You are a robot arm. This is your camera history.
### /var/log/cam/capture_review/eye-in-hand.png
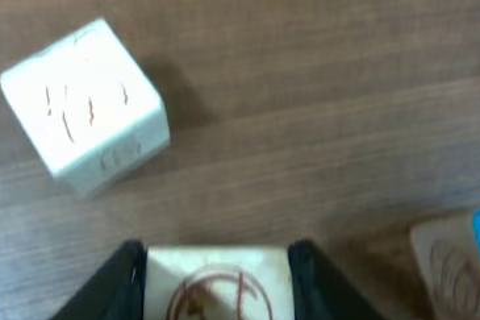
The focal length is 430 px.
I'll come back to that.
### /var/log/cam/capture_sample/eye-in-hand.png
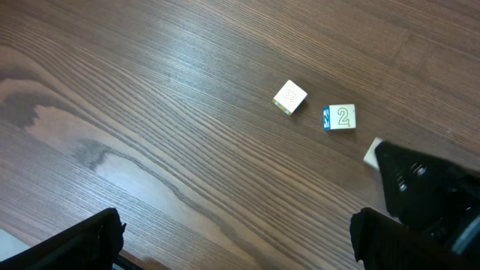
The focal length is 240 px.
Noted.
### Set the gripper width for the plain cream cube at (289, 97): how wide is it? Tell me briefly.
Close to 1.2 in.

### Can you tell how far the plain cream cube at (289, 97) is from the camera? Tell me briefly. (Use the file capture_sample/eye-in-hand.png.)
11.7 in or so.

